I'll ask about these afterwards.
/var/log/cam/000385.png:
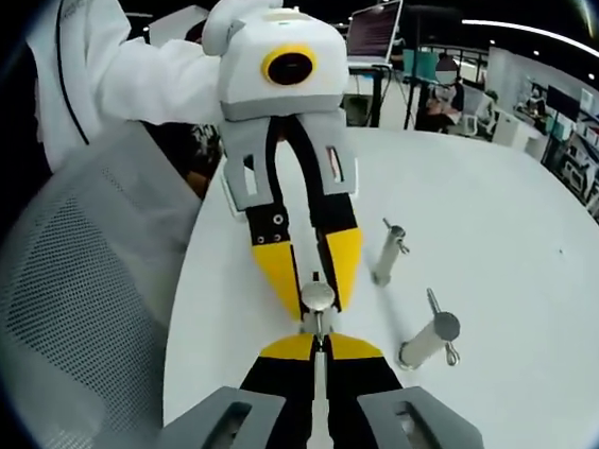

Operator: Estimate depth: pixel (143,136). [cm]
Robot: Roughly 23.0 cm.
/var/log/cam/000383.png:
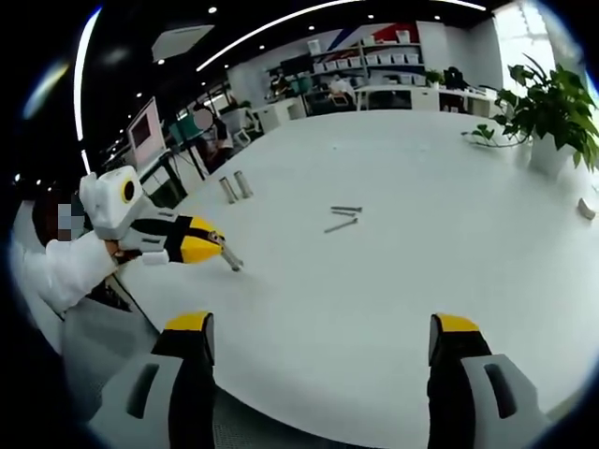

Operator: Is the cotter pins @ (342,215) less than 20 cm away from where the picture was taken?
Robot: No.
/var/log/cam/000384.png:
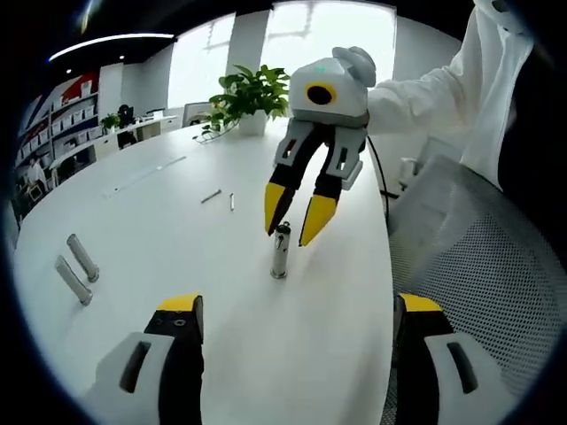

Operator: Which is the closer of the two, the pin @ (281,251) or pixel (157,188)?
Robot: The pin @ (281,251), it seems.
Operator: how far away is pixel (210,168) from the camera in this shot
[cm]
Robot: Estimated at 42.7 cm.
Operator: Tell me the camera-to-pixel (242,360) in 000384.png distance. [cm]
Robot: Close to 11.5 cm.
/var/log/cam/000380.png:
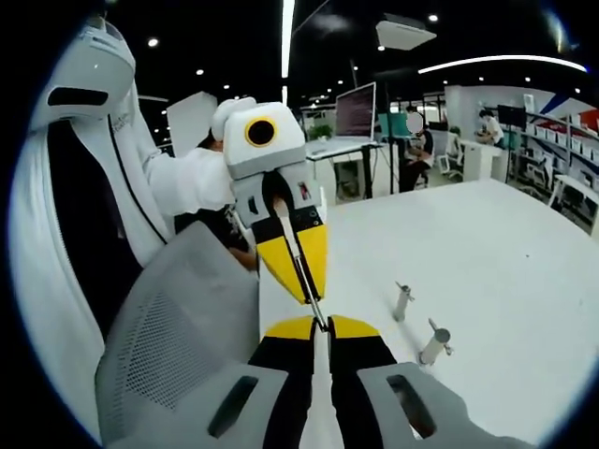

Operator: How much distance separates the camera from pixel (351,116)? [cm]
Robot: I'd say 76.7 cm.
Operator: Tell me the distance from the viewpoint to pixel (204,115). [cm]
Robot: It's roughly 344.6 cm from the lens.
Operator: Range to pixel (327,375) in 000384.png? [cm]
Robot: Roughly 11.2 cm.
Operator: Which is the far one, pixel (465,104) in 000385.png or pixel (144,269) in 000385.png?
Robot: Looks like pixel (465,104) in 000385.png.
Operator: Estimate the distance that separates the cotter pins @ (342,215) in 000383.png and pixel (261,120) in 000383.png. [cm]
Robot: The distance is about 345.8 cm.
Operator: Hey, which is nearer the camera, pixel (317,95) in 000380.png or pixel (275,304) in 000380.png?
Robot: I'd say pixel (275,304) in 000380.png.
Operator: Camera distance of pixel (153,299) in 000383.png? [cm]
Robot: I'd estimate 26.8 cm.
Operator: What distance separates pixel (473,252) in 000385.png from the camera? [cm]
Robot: Somewhere near 21.3 cm.
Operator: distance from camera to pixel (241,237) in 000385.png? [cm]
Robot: Approximately 25.2 cm.
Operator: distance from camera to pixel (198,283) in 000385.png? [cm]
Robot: Maybe 20.5 cm.
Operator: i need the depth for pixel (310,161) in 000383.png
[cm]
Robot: It's about 50.3 cm away.
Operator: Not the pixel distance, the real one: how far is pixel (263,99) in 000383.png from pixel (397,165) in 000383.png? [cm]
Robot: Around 573.4 cm.
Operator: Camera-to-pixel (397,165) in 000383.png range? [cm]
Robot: 39.1 cm or so.
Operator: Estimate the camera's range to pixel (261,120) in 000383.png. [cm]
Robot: I'd say 305.1 cm.
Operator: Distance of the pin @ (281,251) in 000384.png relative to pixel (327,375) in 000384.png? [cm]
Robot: About 12.5 cm apart.
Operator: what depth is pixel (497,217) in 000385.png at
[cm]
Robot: Close to 25.7 cm.
